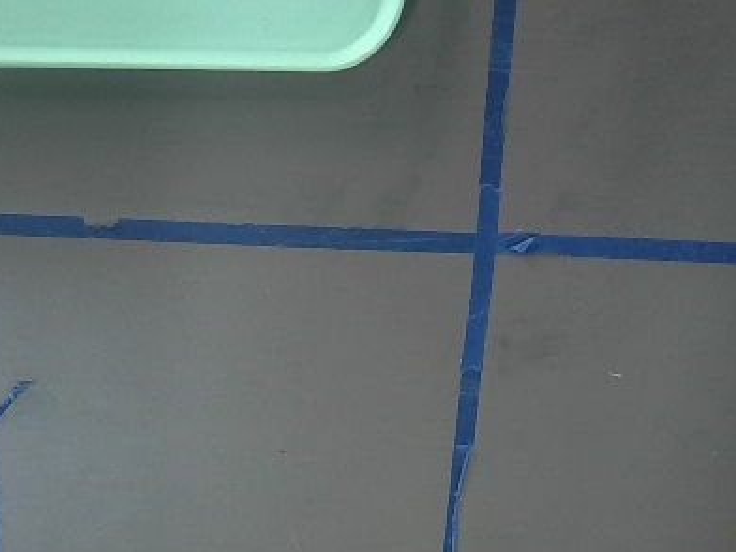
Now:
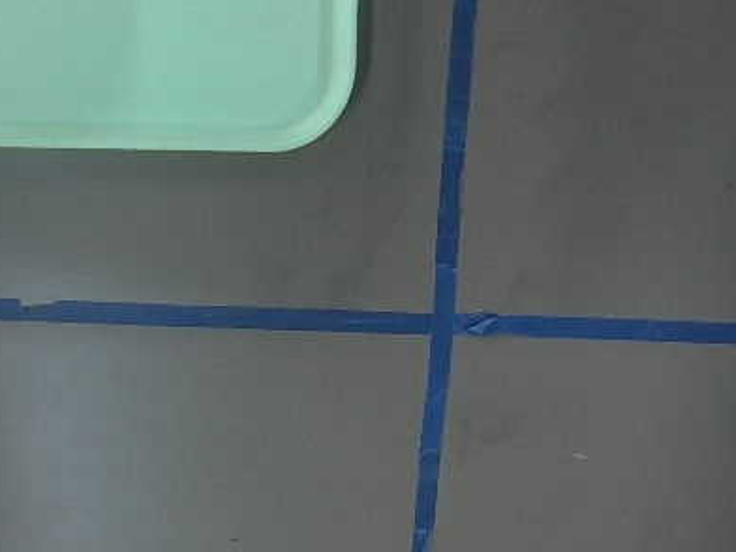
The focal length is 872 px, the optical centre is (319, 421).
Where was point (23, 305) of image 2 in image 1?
[87, 222]
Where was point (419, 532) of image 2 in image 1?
[459, 447]
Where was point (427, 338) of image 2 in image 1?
[470, 257]
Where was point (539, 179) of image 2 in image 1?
[582, 100]
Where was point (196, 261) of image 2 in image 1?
[250, 181]
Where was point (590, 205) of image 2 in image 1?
[631, 126]
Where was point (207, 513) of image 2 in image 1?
[257, 426]
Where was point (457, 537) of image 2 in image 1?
[495, 453]
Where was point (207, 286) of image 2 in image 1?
[260, 205]
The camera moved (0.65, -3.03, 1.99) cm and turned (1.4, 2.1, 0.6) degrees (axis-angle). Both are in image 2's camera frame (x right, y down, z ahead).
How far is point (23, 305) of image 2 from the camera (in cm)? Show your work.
Match in image 1: (87, 222)
Lens distortion: small
Without the rotation = (87, 222) rotated by (-1.4, -2.1, -0.6) degrees = (52, 245)
Shift in y = 245 − 305 = -60 px
Pixels from centre = 245 − 421 = -176 px
Depth = (focal length × move down − pixels from centre × move ahead) / shift = (872 × (-3.03) − (-176) × 1.99) / (-60) = (-2642.16 − (-350.24)) / (-60) = -2291.92 / (-60) = 38.2 cm
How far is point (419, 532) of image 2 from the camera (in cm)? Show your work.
Match in image 1: (459, 447)
Lens distortion: small
Without the rotation = (459, 447) rotated by (-1.4, -2.1, -0.6) degrees = (427, 467)
Shift in y = 467 − 532 = -65 px
Pixels from centre = 467 − 421 = 46 px
Depth = (focal length × move down − pixels from centre × move ahead) / shift = (872 × (-3.03) − 46 × 1.99) / (-65) = (-2642.16 − 91.54) / (-65) = -2733.7 / (-65) = 42.1 cm
